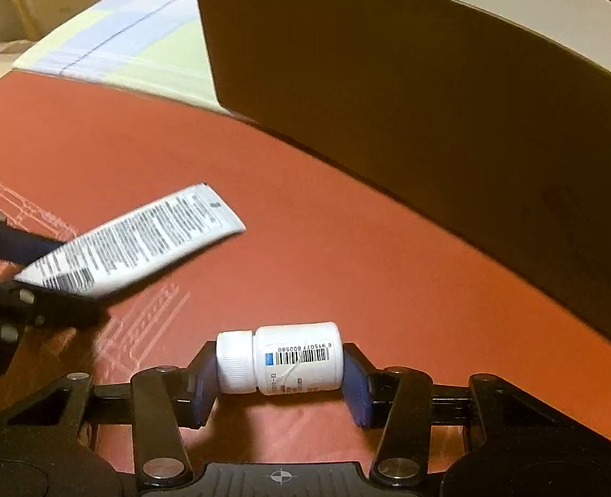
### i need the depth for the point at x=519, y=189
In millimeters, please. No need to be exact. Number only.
158

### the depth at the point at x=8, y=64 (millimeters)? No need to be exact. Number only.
957

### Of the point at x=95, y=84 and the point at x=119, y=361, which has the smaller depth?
point at x=119, y=361

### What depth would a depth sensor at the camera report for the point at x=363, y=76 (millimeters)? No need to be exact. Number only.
174

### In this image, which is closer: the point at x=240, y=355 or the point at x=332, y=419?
point at x=240, y=355

